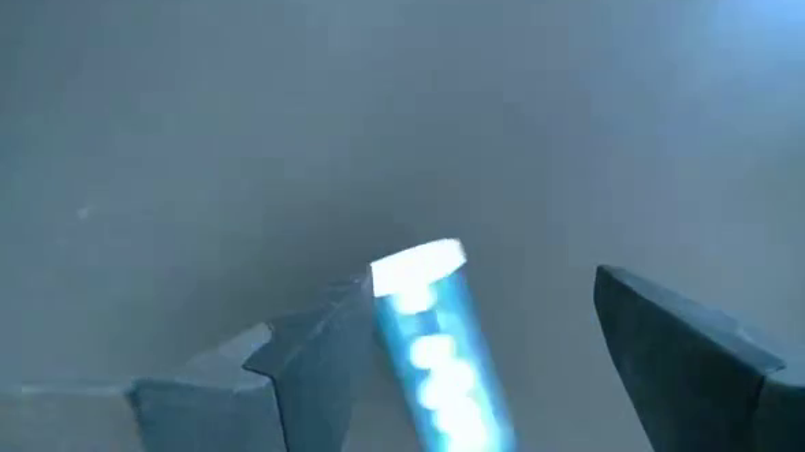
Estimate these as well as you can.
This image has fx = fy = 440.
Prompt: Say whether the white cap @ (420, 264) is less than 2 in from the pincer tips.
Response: Yes

